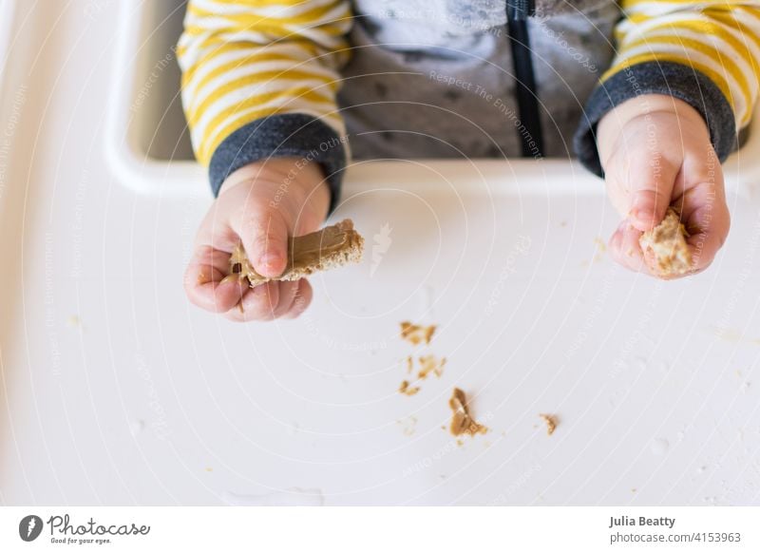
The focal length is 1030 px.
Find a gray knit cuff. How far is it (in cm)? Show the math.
Position in the image: (656, 85)
Opposite edges: (584, 113), (725, 98)
Size in pixels = √((725 − 584)² + (113 − 98)²) = 142 px
Actual size ≈ 6.3 cm
Depth = focal length × actual size ÷ size in pixels = 1030 × 6.3 ÷ 142 = 45.7 cm
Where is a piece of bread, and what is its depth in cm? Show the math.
Position in the image: (306, 255)
Opposite edges: (225, 277), (363, 239)
Size in pixels = √((363 − 225)² + (277 − 239)²) = 143 px
Actual size ≈ 5.8 cm
Depth = focal length × actual size ÷ size in pixels = 1030 × 5.8 ÷ 143 = 41.8 cm
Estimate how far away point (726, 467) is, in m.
0.42
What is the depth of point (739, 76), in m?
0.47
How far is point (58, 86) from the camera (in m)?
0.48
